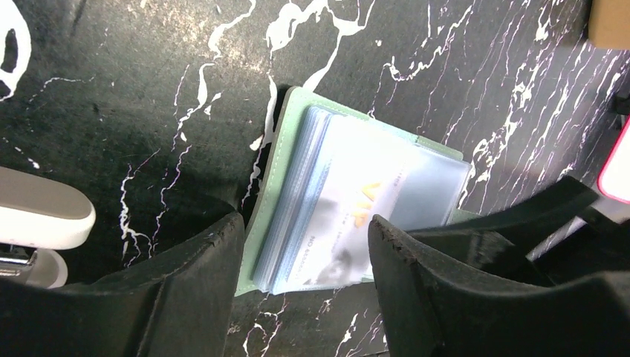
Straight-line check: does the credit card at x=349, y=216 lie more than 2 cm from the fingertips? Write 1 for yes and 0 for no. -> 1
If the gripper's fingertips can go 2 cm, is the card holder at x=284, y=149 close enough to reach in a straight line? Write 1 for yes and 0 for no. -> 0
